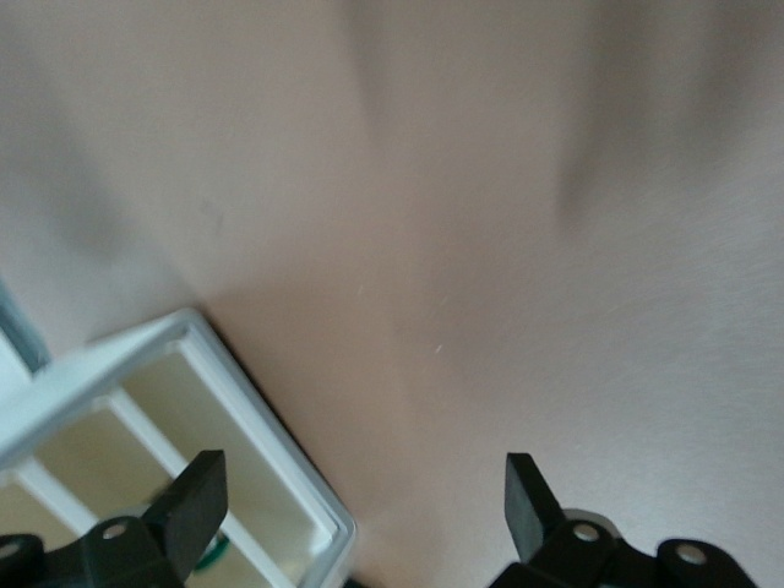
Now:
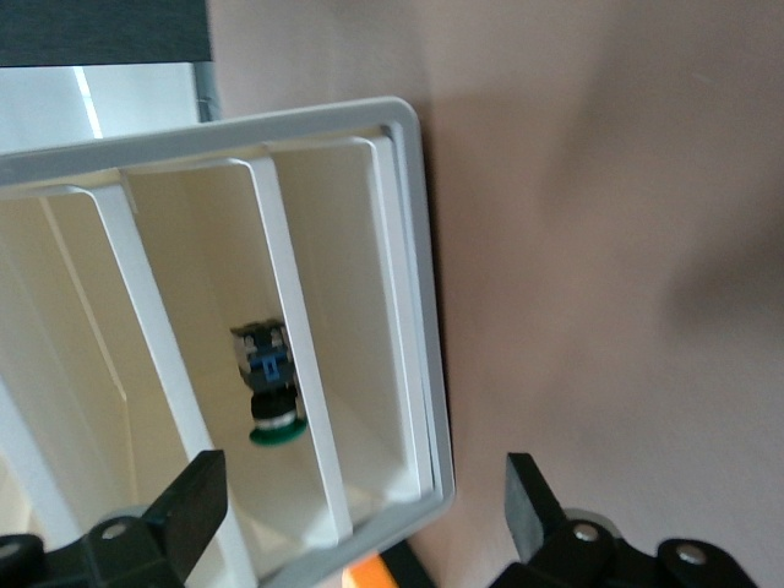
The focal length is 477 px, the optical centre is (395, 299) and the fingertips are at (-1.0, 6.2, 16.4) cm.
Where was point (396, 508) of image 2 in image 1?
[321, 557]
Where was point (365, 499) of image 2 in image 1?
[298, 565]
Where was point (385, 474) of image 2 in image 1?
[303, 540]
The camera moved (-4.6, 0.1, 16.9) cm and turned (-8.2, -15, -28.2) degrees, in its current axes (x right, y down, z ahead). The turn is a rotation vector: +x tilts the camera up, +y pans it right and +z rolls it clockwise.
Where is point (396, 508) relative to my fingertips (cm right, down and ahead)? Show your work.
Match in image 1: (321, 557)
Lens distortion: small
With the camera's turn undone = (321, 557) rotated by (8.2, 15, 28.2) degrees = (355, 440)
Shift in y = 440 - 508 = -68 px
Pixels from centre = 440 - 299 = 141 px
Depth = (focal length * move down - pixels from centre * move ahead) / shift = (477 * 0.1 - 141 * 16.9) / (-68) = (47.7 - 2382.9) / (-68) = -2335.2 / (-68) = 34.3 cm
Right of the camera ≈ 0.0 cm
Down from the camera ≈ 15.2 cm
Offset = (right, down, depth) - fingertips = (0.0, 15.2, 34.3) - (-1.0, 6.2, 16.4) = (1.0, 9.0, 17.9) cm
Between the fingers? no
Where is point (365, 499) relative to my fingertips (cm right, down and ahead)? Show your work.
Match in image 1: (298, 565)
Lens distortion: small
With the camera's turn undone = (298, 565) rotated by (8.2, 15, 28.2) degrees = (335, 434)
Shift in y = 434 - 499 = -65 px
Pixels from centre = 434 - 299 = 135 px
Depth = (focal length * move down - pixels from centre * move ahead) / shift = (477 * 0.1 - 135 * 16.9) / (-65) = (47.7 - 2281.5) / (-65) = -2233.8 / (-65) = 34.4 cm
Right of the camera = (x - centre x) * depth / focal length = (365 - 395) * 34.4 / 477 = -2.2 cm
Down from the camera = (y - centre y) * depth / focal length = (499 - 299) * 34.4 / 477 = 14.4 cm
Offset = (right, down, depth) - fingertips = (-2.2, 14.4, 34.4) - (-1.0, 6.2, 16.4) = (-1.2, 8.2, 18.0) cm
Between the fingers? no
